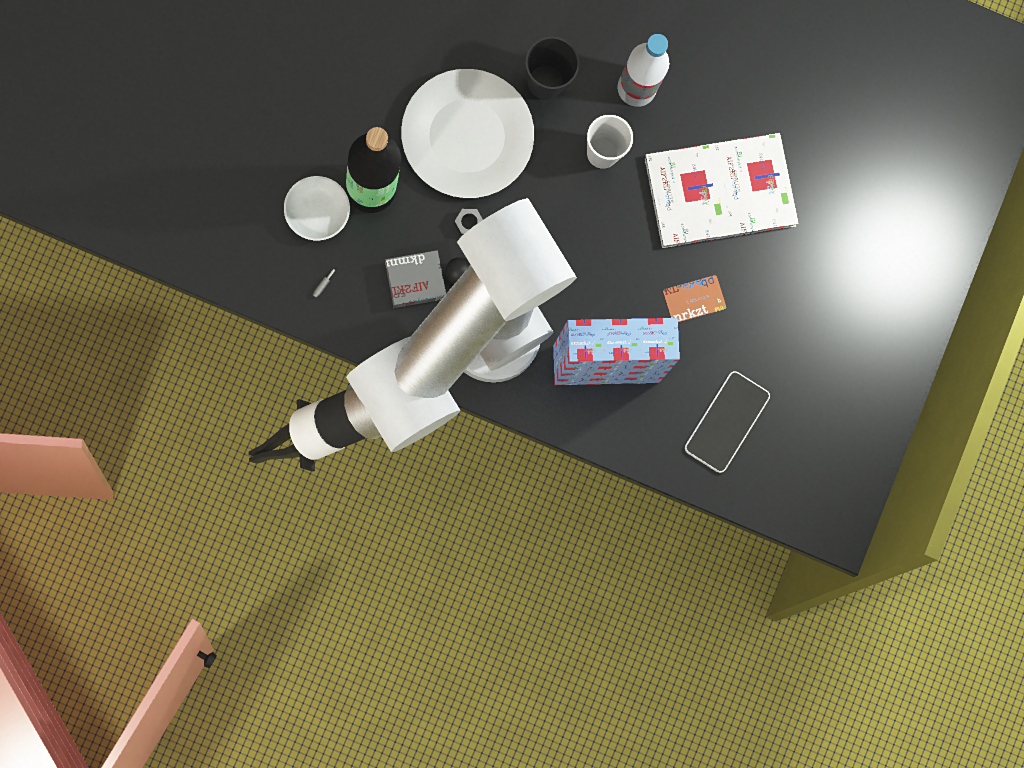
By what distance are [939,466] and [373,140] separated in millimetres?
909

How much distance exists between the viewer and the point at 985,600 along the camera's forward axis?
4606mm

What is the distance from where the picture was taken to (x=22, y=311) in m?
4.544

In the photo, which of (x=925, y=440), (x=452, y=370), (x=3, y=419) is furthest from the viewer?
(x=3, y=419)

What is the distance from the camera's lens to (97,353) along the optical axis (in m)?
4.544

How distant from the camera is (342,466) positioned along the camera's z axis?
14.920 ft

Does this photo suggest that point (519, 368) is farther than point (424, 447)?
No

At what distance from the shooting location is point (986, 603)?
460.5 centimetres

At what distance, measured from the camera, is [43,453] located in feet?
12.894

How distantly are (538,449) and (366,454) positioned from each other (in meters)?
0.307

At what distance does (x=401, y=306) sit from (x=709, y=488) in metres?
0.536

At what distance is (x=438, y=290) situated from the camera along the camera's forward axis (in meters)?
3.830

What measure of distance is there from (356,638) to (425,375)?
4.083 feet

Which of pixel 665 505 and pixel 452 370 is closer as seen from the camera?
pixel 452 370

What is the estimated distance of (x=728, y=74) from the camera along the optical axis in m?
3.950

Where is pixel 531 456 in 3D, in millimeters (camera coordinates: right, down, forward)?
(35, 129, 4579)

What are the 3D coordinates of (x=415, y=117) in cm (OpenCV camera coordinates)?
(-14.6, -40.3, 388.3)

